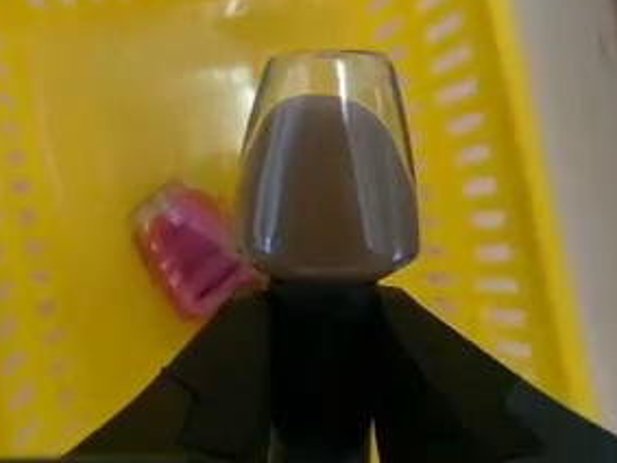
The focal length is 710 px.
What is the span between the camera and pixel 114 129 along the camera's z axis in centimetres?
17.5

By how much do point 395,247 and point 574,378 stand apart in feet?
0.208

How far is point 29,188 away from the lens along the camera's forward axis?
6.42 inches

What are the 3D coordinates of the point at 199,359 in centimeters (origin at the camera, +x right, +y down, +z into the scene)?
(-1.2, 1.4, 7.9)

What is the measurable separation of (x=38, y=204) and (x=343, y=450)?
0.344 feet

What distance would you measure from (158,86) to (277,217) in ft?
0.314

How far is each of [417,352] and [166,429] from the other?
3.2 cm

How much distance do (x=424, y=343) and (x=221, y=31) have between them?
118 mm

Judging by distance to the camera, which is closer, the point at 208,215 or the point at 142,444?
the point at 142,444

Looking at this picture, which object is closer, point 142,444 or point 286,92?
point 142,444

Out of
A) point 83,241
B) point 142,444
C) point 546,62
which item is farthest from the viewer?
point 546,62

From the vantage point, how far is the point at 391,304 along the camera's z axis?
9.9 centimetres

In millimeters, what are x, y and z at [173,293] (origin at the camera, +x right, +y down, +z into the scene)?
(-32, 15, 168)

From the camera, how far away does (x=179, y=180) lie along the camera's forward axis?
0.582 ft

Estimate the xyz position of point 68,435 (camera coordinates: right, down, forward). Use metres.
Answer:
(-0.055, 0.047, 0.162)

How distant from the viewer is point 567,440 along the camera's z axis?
0.213ft

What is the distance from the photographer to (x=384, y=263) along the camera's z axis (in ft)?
0.310

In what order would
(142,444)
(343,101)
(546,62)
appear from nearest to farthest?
(142,444) → (343,101) → (546,62)

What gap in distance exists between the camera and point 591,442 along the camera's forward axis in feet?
0.214

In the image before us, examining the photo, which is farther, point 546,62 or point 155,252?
point 546,62

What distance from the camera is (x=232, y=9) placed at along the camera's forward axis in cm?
17.9

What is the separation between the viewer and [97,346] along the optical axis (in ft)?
0.572
